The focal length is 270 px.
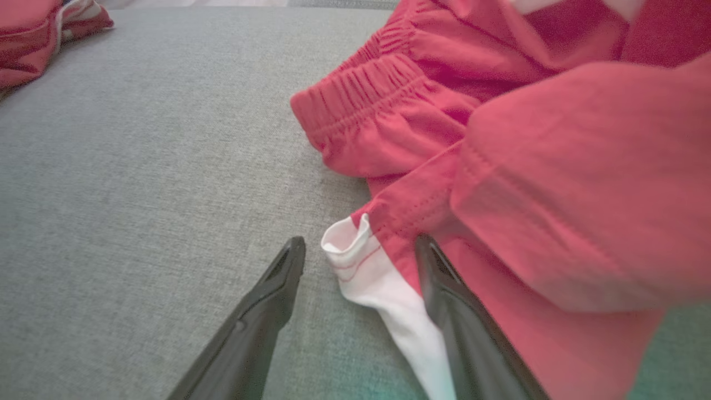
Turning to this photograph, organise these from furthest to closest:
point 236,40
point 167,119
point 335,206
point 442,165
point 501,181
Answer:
point 236,40 > point 167,119 > point 335,206 > point 442,165 > point 501,181

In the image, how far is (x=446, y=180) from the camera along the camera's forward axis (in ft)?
0.318

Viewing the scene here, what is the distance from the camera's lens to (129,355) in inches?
3.74

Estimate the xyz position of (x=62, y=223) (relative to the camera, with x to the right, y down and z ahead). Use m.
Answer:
(-0.139, 0.001, 0.124)

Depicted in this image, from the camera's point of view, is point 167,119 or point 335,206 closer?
point 335,206

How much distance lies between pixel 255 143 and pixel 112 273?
0.283 ft

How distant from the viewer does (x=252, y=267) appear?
4.31 inches

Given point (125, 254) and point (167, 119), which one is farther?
point (167, 119)

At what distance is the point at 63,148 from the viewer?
151 millimetres

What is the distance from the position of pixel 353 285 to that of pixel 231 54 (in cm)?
20.6

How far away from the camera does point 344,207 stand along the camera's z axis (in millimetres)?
123

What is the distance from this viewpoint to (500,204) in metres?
0.076

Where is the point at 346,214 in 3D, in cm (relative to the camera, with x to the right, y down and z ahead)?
(-0.4, -0.3, 12.1)

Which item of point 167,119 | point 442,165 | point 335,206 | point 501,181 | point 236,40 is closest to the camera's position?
point 501,181

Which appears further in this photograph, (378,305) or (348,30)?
(348,30)

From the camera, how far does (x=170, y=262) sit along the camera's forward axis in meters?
0.112

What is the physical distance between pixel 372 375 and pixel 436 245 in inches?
1.92

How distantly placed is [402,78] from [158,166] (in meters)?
0.128

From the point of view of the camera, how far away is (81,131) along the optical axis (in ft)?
0.518

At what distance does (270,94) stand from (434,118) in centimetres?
11.6

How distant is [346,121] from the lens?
0.345 feet

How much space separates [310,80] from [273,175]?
3.32 inches

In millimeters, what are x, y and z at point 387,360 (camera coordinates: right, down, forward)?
(11, 47, 93)
